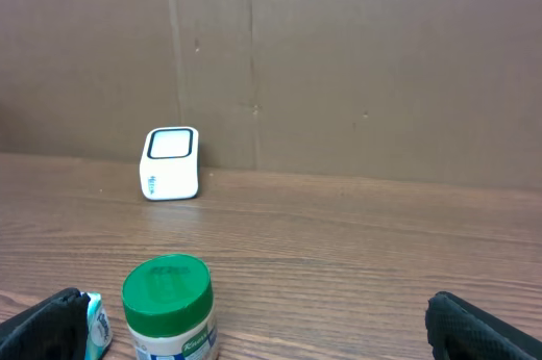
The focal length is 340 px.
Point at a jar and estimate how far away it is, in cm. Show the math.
Pixel: (168, 289)
Opposite edges: (126, 319), (212, 310)
Size in pixels = √((212 − 126)² + (319 − 310)²) = 86 px
True size ≈ 6.0 cm
Distance from the camera = focal length × true size ÷ size in pixels = 340 × 6.0 ÷ 86 = 23.7 cm
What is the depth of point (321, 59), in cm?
55.2
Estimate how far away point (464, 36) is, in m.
0.493
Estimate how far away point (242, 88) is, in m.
0.602
